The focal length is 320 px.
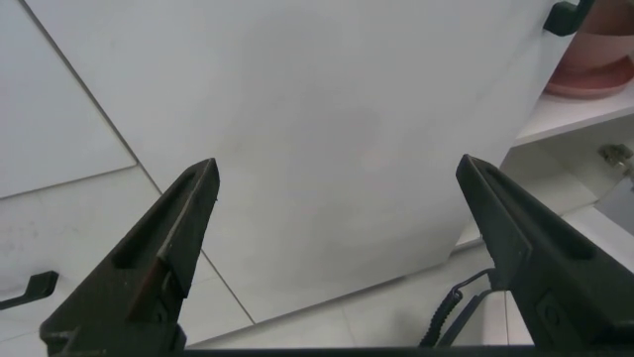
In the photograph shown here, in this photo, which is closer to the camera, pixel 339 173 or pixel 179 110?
pixel 179 110

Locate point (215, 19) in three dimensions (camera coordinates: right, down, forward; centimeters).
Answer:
(-5.3, -8.6, 16.8)

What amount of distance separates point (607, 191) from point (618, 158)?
0.251 feet

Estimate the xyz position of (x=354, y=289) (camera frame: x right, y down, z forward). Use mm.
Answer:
(68, 192, 594)

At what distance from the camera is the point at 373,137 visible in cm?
28.0

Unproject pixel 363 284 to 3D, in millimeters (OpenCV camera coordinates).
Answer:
(83, 181, 589)

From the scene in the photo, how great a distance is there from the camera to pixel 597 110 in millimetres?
427

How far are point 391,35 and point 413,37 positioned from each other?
0.02 meters

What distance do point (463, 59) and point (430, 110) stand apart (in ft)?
0.15

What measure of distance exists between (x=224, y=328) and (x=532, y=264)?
0.56m

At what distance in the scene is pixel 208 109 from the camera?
0.21 m

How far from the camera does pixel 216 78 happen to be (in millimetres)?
194

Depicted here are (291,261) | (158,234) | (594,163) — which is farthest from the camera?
(594,163)

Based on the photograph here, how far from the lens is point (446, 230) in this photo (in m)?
0.51

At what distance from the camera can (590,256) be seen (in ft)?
0.25

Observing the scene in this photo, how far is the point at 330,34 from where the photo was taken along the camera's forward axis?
19.4 cm

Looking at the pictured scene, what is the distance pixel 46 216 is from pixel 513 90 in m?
0.40

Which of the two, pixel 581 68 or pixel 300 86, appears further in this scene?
pixel 581 68

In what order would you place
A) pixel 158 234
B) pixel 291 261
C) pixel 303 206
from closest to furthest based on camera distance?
pixel 158 234 → pixel 303 206 → pixel 291 261

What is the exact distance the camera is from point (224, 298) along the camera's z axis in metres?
0.46

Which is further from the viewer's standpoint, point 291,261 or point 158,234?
point 291,261

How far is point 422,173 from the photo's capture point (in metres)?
0.35

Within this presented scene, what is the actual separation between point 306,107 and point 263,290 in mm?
324
